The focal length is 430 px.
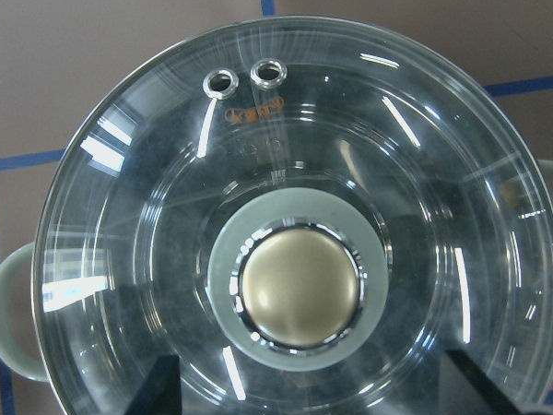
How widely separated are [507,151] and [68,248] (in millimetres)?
203

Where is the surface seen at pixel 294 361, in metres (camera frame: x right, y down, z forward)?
(0.006, 0.053, 0.147)

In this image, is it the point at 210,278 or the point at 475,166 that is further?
the point at 475,166

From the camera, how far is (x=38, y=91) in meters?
0.337

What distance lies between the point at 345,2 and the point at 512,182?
0.218 meters

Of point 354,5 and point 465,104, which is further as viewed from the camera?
point 354,5

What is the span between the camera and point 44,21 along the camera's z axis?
0.340m

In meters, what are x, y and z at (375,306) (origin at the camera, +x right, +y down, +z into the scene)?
(0.035, 0.035, 0.149)

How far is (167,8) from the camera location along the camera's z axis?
33.8cm

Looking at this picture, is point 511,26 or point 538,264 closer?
point 538,264

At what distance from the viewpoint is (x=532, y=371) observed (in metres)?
0.186

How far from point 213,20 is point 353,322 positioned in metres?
0.280

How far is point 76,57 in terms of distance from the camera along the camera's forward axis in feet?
1.108

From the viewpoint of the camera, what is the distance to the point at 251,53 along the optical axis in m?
0.203

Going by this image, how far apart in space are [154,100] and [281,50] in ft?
0.215

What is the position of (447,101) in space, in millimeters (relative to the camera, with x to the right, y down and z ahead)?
(78, -48, 194)

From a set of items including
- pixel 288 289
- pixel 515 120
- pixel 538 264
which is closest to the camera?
pixel 288 289

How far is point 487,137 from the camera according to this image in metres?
0.190

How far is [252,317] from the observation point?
0.142m

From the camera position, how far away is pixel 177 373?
140mm

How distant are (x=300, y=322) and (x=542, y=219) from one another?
12.2 centimetres

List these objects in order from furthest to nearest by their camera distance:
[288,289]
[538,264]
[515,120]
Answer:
1. [515,120]
2. [538,264]
3. [288,289]

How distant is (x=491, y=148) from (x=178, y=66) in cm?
14.9
